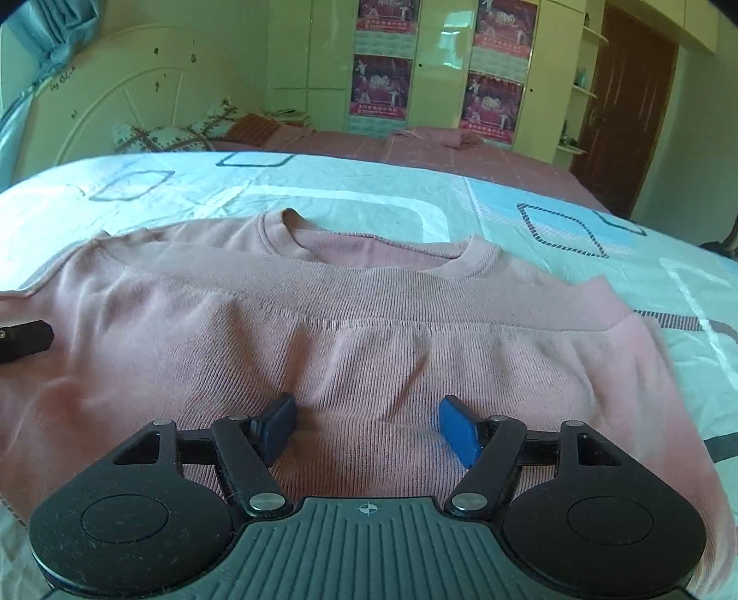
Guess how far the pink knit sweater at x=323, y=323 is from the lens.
18.0 cm
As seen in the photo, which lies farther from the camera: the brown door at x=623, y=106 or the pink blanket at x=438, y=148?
the brown door
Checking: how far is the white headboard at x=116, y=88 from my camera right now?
74.5 cm
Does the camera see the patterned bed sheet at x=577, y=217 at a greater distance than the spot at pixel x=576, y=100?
no
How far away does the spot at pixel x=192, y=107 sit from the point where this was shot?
121.8 cm
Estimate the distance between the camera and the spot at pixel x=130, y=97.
83.3 cm
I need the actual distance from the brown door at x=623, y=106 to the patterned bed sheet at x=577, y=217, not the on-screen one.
293.4 cm
